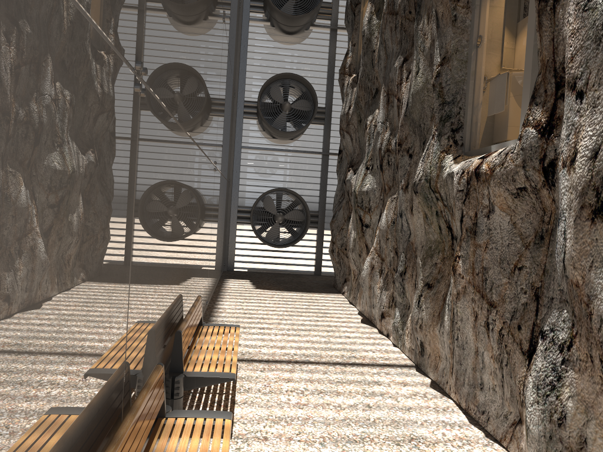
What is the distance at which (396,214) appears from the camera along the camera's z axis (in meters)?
8.08

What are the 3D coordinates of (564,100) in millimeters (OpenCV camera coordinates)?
(1938, -922, 3848)

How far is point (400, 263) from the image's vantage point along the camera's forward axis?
24.9 feet

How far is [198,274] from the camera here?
7.10m

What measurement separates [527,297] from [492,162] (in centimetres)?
124

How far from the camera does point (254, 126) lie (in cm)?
1520

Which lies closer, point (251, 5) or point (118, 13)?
point (118, 13)

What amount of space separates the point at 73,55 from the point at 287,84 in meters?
13.5

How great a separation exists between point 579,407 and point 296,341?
4.53 metres

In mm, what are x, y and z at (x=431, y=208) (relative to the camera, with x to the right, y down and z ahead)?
(1545, -213, 6185)

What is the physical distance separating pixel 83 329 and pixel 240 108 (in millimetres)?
13455

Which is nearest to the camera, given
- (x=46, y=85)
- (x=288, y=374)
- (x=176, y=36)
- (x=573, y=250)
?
(x=46, y=85)

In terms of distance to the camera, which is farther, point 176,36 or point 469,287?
point 469,287

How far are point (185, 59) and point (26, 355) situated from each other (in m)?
3.53

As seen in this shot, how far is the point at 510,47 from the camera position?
5783 mm

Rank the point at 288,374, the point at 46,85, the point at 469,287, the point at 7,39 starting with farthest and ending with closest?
the point at 288,374, the point at 469,287, the point at 46,85, the point at 7,39

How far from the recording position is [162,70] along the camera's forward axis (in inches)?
139

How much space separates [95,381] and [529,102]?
13.1 feet

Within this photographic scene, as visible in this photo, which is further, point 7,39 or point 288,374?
point 288,374

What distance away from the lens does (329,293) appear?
12007 mm

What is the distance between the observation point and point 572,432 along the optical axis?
334 centimetres

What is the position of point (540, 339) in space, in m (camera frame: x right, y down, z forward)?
(1.78, 0.85, 3.87)

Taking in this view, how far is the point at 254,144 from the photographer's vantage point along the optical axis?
1521 centimetres
